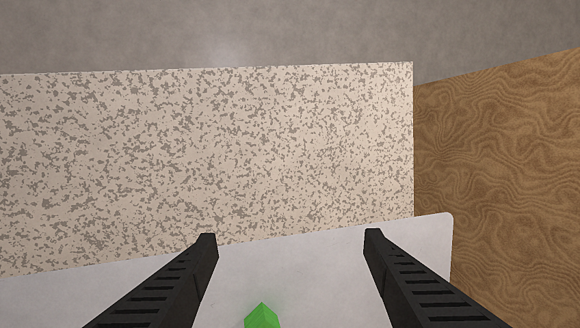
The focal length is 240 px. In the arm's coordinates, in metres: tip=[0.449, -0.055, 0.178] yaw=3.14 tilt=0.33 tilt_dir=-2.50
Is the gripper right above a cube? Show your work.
Cube: at (262, 318)
Going straight down, the gripper lands at: (256, 184)
Gap right in the image: about -0.005 m, after correcting for the viewing angle (in raw pixels, the point is right of the landing spot)
Gap up in the image: about -0.149 m
Image right, in the arm's axes = (cos(yaw), sin(yaw)) = (cos(3.14), sin(3.14)) = (-1.000, 0.002)
Image up, in the arm's axes = (-sin(yaw), cos(yaw)) = (-0.002, -1.000)
Move = gap right * image right + gap up * image up = -0.005 * (-1.000, 0.002) + (-0.149) * (-0.002, -1.000) = (0.005, 0.149) m
Target = tip + move = (0.449, -0.055) + (0.005, 0.149) = (0.454, 0.094) m
Length of the move = sqrt(0.005^2 + 0.149^2) = 0.149 m
Lined up (within 0.02 m)? 0.149 >= 0.02, so no
